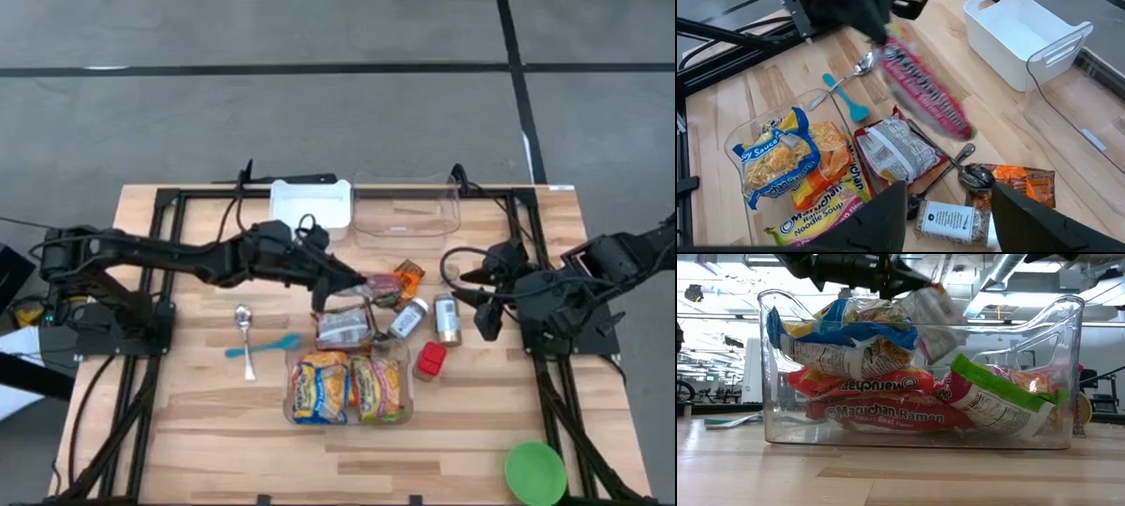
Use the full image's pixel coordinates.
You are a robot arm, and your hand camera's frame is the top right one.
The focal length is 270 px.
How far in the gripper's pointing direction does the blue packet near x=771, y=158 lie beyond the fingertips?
About 22.7 centimeters.
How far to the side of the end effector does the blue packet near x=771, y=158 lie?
21.2 centimeters left to line up with the blue packet near x=771, y=158.
